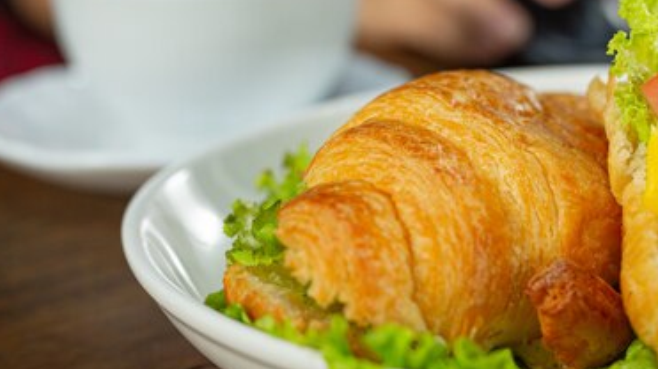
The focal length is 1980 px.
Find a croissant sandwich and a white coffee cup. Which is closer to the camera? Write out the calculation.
Croissant sandwich: pixel (454, 224), depth ≈ 44.9 cm
White coffee cup: pixel (208, 22), depth ≈ 70.7 cm
Depths: 44.9 < 70.7
Closer to the camera: croissant sandwich
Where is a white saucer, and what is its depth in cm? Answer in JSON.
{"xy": [89, 133], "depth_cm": 74.0}
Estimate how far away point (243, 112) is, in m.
0.739
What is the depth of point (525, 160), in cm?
46.7
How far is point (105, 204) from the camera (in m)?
0.662
